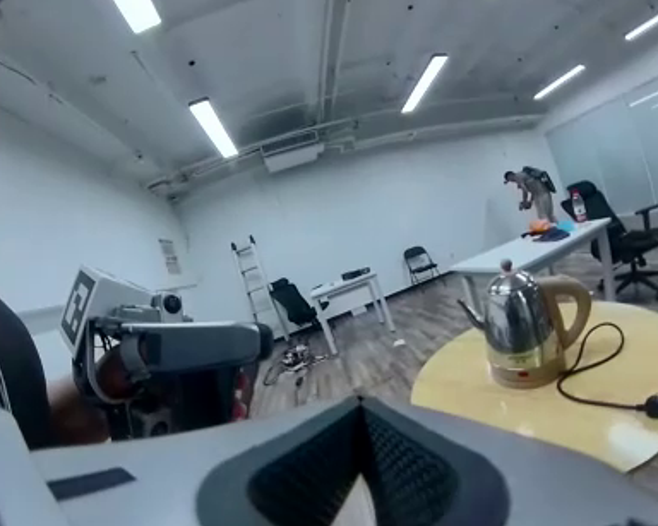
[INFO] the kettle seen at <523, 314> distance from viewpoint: 0.4 meters
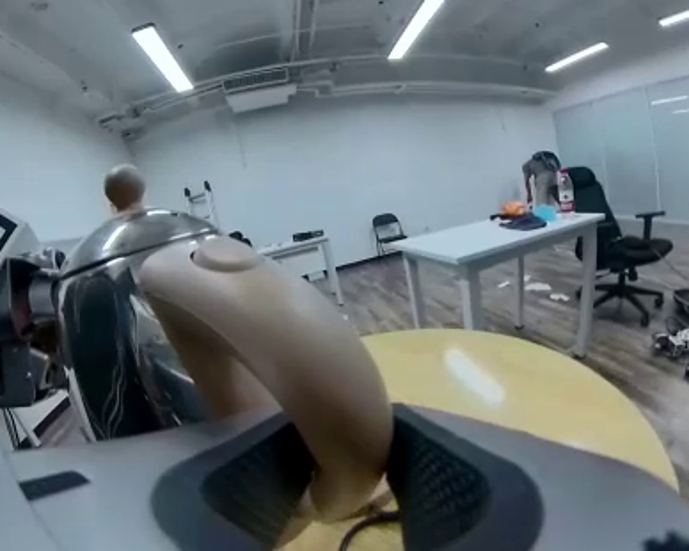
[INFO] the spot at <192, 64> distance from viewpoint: 2.8 meters
